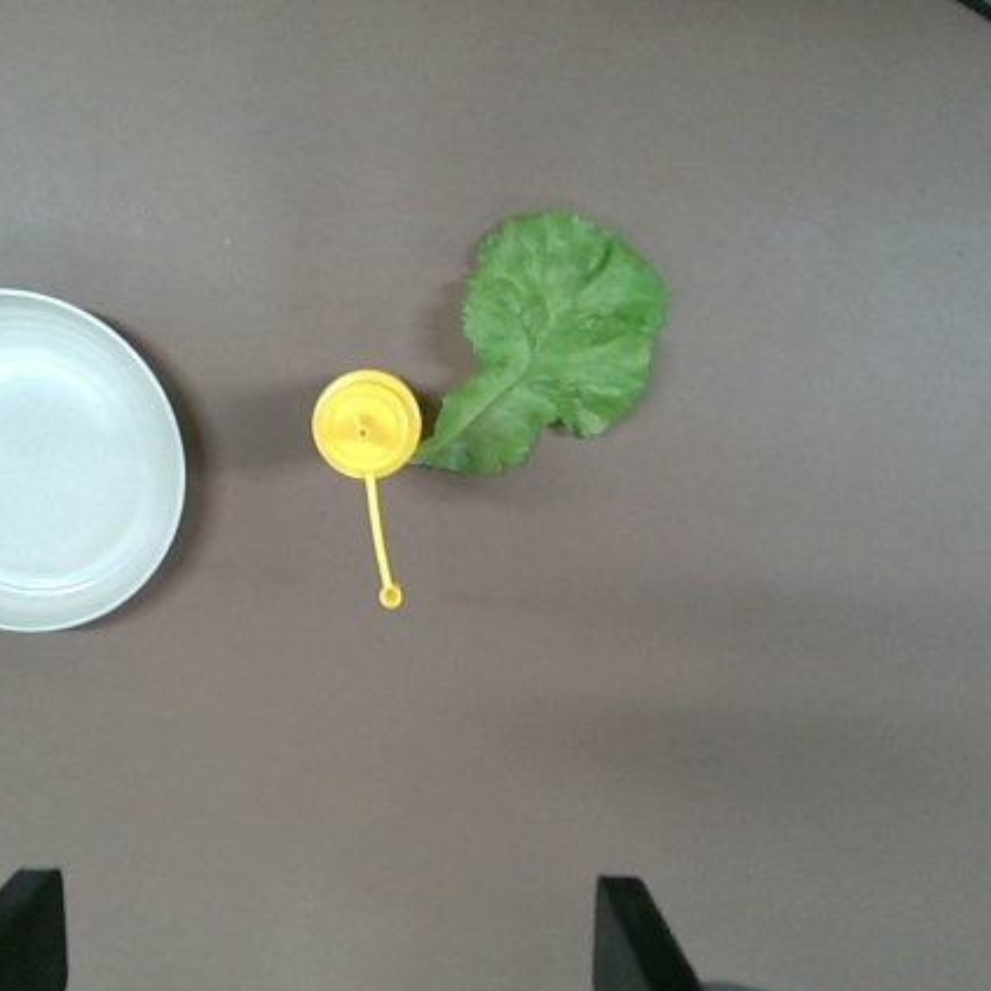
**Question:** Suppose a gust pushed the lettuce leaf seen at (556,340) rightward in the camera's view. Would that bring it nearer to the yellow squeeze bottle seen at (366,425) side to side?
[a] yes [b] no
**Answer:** b

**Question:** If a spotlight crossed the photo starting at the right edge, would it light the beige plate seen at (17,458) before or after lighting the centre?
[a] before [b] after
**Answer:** b

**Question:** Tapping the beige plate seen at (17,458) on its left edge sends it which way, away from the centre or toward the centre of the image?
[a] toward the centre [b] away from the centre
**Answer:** a

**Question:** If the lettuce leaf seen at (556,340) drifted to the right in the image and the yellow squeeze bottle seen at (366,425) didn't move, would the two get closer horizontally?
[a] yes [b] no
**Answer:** b

